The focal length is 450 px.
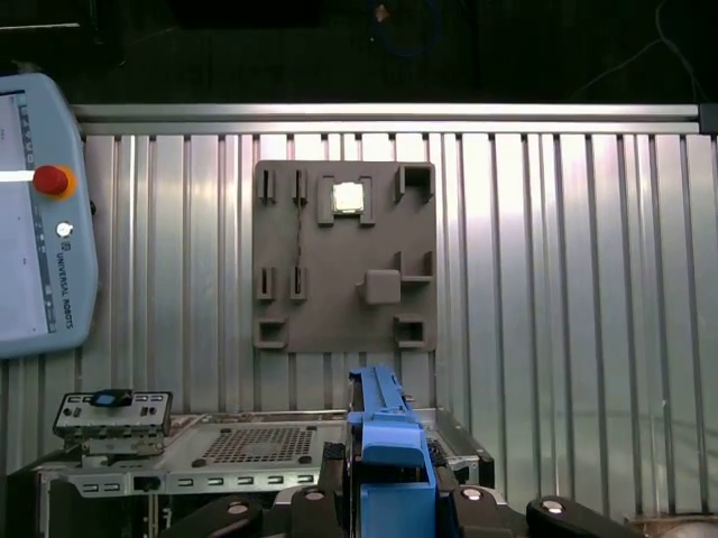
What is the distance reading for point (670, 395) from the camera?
1.707 feet

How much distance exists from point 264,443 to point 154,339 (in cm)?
19.8

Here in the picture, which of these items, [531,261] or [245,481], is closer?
[245,481]

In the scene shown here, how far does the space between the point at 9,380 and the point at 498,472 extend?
1.826 feet

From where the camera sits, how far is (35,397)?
484 millimetres

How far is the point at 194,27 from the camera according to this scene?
4.439 ft

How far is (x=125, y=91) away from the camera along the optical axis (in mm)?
1331

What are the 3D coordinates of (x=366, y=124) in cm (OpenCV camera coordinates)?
(0.8, -17.6, 52.1)

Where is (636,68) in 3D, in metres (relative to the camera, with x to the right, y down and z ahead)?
(0.902, -0.667, 1.425)

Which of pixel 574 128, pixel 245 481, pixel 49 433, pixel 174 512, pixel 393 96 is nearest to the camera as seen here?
pixel 245 481

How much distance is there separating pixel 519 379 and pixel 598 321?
0.386ft

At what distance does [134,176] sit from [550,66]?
4.492ft

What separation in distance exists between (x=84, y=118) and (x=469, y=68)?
1199mm

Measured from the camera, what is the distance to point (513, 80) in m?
1.396

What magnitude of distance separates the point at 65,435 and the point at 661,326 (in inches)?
24.80

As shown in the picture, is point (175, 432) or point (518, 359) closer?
point (175, 432)

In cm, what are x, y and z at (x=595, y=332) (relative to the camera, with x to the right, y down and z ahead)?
(27.9, 6.9, 52.0)

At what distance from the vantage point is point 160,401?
0.371 meters

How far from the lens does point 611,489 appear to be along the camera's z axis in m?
0.511

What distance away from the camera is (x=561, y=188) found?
52.9 cm

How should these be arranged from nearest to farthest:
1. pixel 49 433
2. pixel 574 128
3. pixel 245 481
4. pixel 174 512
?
pixel 245 481 < pixel 174 512 < pixel 49 433 < pixel 574 128

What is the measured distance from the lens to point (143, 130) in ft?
1.671
